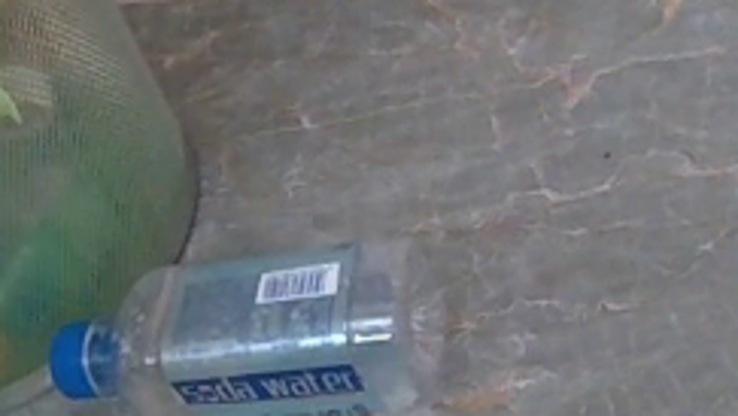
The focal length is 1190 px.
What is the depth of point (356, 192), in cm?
55.3
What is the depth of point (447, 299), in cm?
49.4
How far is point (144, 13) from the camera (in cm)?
71.6
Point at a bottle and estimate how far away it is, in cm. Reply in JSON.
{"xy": [326, 335], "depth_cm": 43.1}
